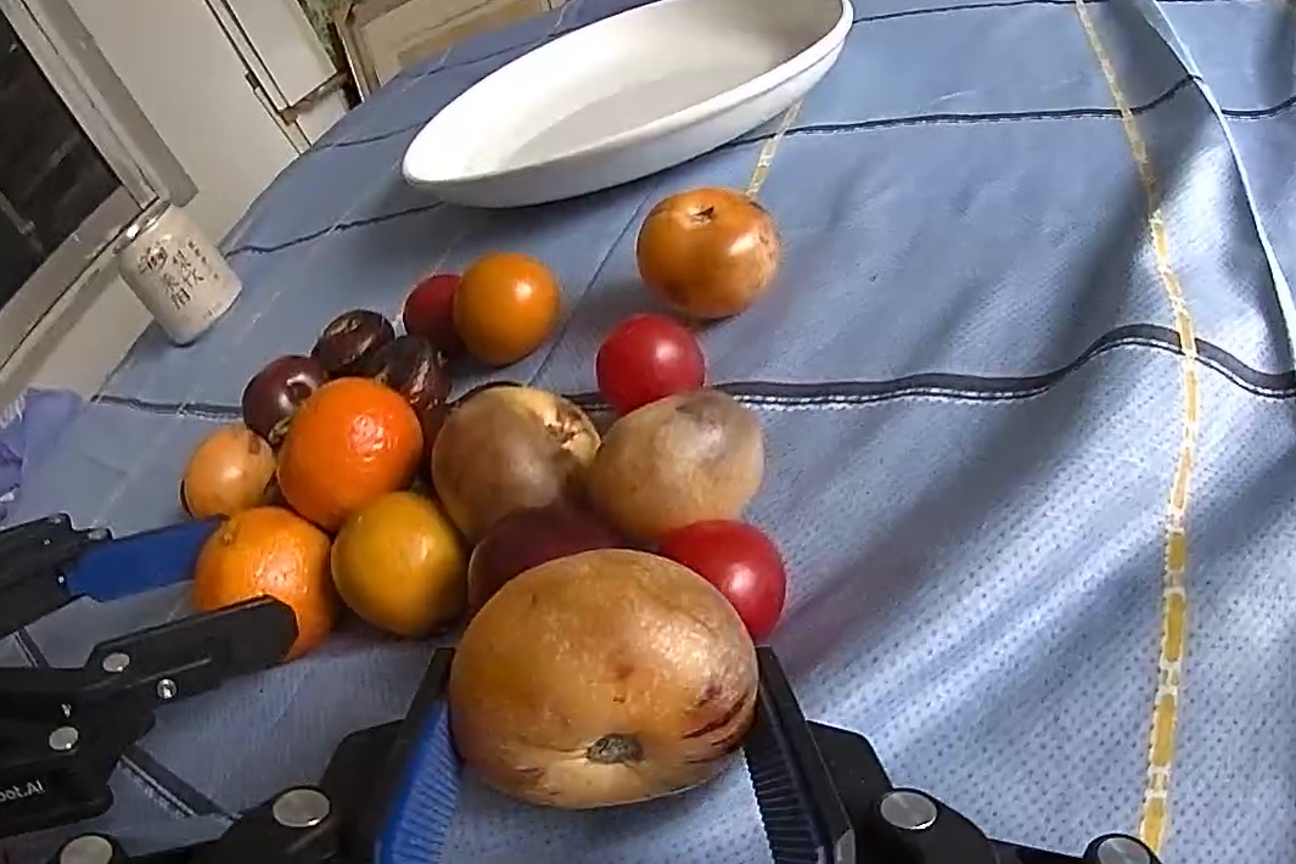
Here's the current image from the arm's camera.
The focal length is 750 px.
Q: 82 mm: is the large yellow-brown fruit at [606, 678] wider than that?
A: no
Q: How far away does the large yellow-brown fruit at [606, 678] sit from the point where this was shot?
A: 98 mm
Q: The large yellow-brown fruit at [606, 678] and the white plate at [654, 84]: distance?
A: 412 mm
